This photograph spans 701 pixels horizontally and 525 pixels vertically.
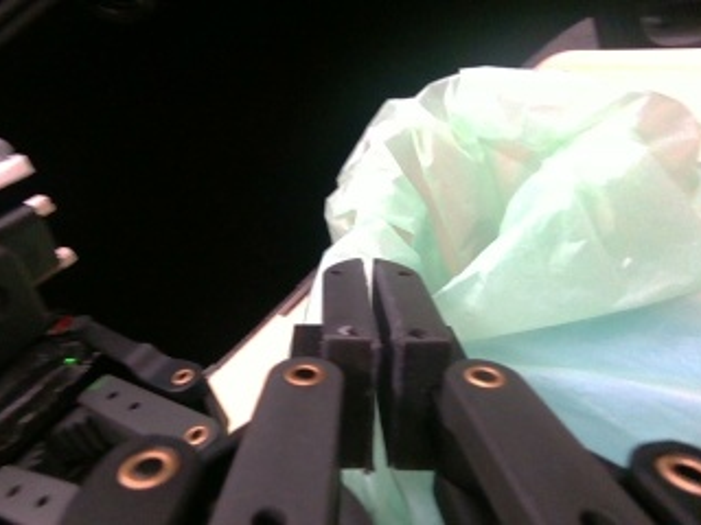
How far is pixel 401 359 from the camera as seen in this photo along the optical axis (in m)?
0.077

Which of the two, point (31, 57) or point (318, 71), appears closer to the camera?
point (31, 57)

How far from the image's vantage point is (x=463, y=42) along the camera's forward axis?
120.2 cm

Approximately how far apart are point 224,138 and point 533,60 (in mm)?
925

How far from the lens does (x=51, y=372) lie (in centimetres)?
12.9

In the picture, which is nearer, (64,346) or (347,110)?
(64,346)

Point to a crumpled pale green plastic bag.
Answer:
(566,197)

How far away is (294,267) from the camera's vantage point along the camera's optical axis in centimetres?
116.4

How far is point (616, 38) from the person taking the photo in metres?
1.381

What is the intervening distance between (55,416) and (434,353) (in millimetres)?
107

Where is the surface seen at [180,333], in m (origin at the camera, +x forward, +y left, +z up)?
(1.066, 0.390, -0.163)

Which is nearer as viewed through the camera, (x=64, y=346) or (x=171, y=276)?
(x=64, y=346)

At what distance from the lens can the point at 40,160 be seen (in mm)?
804

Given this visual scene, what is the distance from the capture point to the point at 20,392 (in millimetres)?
124

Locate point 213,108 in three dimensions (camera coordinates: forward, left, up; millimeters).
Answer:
(933, 274, 309)

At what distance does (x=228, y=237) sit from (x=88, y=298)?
312 millimetres

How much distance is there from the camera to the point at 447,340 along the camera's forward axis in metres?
0.078

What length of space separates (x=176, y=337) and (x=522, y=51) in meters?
1.180
